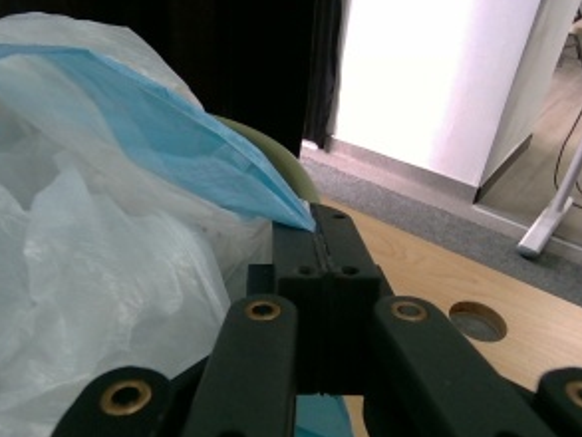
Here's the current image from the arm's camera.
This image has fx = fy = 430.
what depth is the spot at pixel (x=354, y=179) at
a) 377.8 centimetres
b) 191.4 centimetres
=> b) 191.4 centimetres
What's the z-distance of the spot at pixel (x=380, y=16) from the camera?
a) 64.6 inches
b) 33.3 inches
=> a) 64.6 inches
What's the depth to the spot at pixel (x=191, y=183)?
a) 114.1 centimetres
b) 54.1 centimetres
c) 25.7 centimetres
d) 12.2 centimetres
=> d) 12.2 centimetres
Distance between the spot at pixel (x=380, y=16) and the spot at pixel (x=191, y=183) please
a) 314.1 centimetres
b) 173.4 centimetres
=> b) 173.4 centimetres
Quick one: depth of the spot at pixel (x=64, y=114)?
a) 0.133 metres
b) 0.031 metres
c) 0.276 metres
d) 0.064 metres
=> a) 0.133 metres
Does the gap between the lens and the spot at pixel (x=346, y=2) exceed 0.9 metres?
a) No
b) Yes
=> b) Yes
